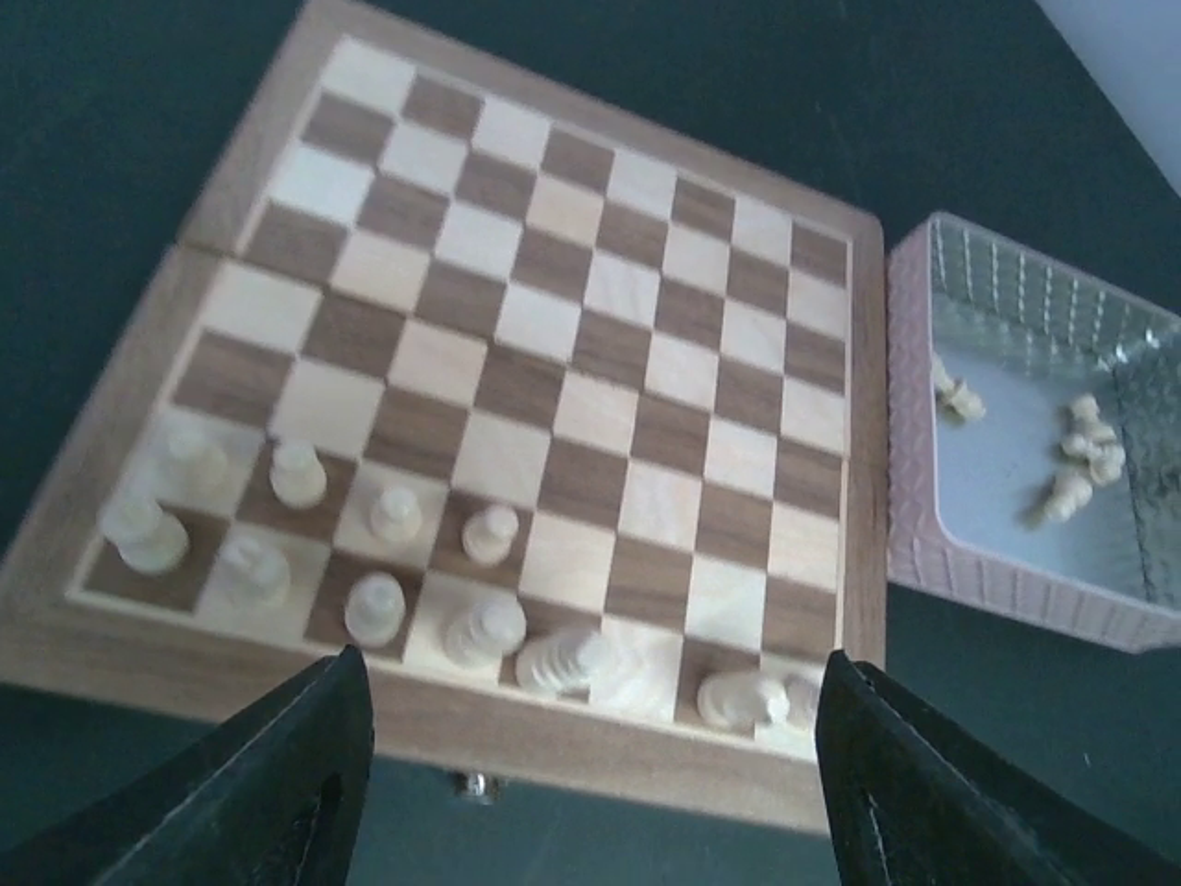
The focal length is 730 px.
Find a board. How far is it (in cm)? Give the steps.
Pixel: (465, 287)
Edge pixels: (153, 288), (882, 541)
Size in pixels = √((882 - 153)² + (541 - 288)²) = 772 px
Real size ≈ 28.2 cm
Distance from the camera = focal length × real size / size in pixels = 730 × 28.2 / 772 = 26.7 cm
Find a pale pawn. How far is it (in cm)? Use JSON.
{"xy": [150, 539], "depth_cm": 19.8}
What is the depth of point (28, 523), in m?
0.20
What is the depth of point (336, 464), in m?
0.23
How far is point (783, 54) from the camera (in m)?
0.43
